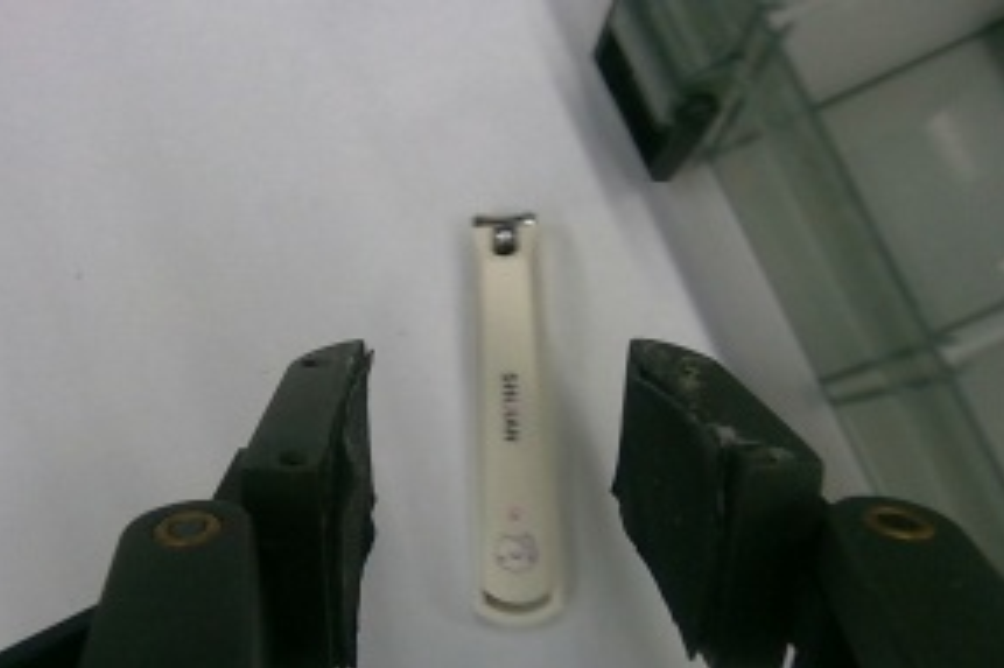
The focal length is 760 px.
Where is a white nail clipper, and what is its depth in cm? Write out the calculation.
Pixel: (519, 547)
Edges: (516, 218), (519, 624)
Size in pixels = sqrt((519 - 516)^2 + (624 - 218)^2) = 406 px
Actual size ≈ 7.0 cm
Depth = focal length * actual size / size in pixels = 760 * 7.0 / 406 = 13.1 cm
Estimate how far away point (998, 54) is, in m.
0.133
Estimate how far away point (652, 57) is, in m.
0.114
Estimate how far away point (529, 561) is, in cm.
12.8
